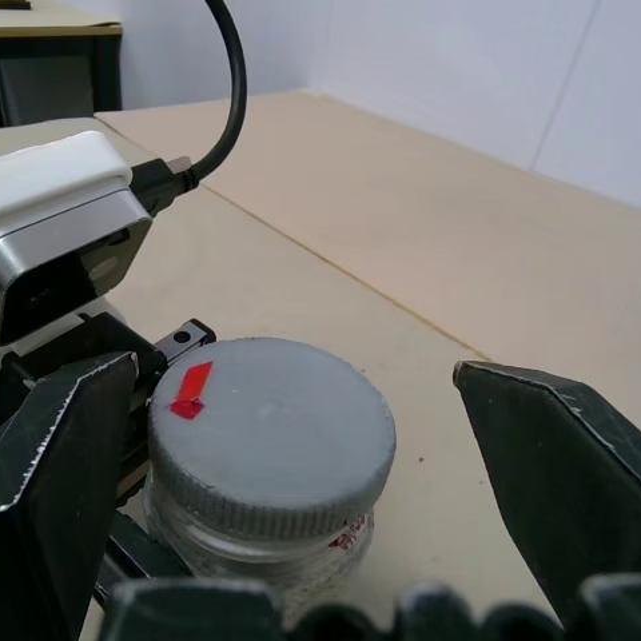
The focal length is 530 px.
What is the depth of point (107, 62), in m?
1.067
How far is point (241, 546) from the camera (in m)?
0.103
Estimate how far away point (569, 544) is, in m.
0.071
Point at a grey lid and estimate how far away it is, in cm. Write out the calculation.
Position in the image: (283, 454)
Opposite edges: (150, 438), (394, 438)
Size in pixels = 394 - 150 = 244 px
Real size ≈ 5.1 cm
Distance = focal length * real size / size in pixels = 530 * 5.1 / 244 = 11.1 cm
